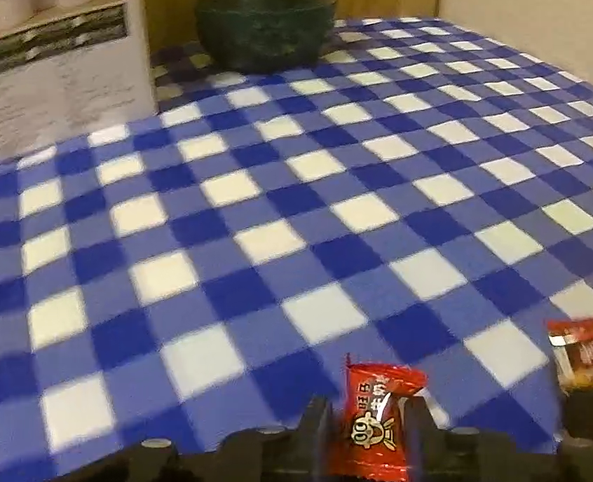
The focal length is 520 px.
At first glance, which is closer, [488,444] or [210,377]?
[488,444]

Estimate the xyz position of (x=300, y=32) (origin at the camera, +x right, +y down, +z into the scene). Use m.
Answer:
(-0.001, -0.179, 0.427)

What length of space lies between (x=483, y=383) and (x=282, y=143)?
8.25 inches

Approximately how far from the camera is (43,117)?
341mm

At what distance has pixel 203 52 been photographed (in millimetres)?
487

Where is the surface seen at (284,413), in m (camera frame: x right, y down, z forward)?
(-0.005, 0.062, 0.183)

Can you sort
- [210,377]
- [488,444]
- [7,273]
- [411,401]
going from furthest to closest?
[7,273], [210,377], [411,401], [488,444]

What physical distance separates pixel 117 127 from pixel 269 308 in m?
0.22

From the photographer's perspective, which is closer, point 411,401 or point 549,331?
point 411,401

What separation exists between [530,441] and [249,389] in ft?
0.35

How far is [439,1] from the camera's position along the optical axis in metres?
0.63

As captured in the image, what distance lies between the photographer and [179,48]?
19.50 inches

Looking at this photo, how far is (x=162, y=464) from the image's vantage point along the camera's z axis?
0.277ft

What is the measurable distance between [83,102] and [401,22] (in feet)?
1.35

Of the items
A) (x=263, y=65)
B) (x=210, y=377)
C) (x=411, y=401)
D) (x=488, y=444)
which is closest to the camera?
(x=488, y=444)

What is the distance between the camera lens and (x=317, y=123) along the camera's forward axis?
366 mm

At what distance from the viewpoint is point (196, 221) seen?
276 mm

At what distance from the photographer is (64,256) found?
0.26 meters

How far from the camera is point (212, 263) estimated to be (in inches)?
9.81

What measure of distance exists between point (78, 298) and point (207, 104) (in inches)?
8.26

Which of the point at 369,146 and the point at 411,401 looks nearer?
the point at 411,401

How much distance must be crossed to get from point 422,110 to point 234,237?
20.2cm

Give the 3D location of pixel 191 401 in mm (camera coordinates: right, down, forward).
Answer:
(-41, 59, 188)
